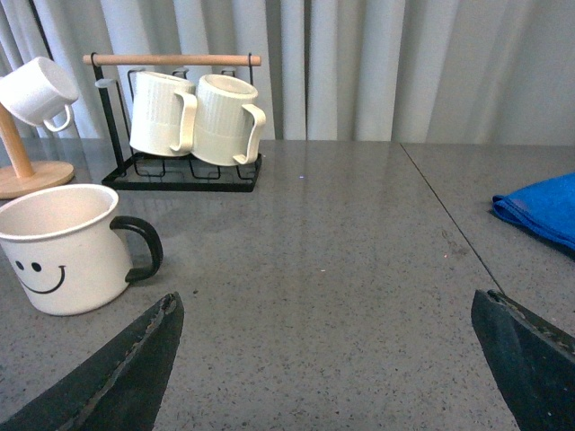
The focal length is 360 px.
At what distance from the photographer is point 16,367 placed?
26.4 centimetres

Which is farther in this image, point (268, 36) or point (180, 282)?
point (268, 36)

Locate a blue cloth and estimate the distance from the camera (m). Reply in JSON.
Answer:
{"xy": [542, 208], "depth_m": 0.429}

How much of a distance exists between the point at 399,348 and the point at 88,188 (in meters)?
0.308

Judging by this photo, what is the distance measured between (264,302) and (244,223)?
146 mm

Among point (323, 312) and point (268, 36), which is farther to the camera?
point (268, 36)

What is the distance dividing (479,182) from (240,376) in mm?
485

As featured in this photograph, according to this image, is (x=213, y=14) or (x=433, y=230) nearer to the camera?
(x=433, y=230)

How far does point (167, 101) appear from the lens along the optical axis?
17.83 inches

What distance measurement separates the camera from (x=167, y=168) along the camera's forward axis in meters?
0.592

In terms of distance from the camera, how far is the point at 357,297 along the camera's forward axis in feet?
1.082

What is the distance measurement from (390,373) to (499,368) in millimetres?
189

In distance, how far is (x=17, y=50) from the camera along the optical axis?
0.668 m

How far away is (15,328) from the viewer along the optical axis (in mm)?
298

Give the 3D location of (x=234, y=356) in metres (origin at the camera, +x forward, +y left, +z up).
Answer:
(0.274, 0.041, -0.105)

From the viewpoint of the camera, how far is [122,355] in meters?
0.074

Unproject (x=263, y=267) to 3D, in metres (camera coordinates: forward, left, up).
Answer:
(0.370, 0.025, -0.049)

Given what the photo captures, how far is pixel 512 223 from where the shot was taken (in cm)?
44.8
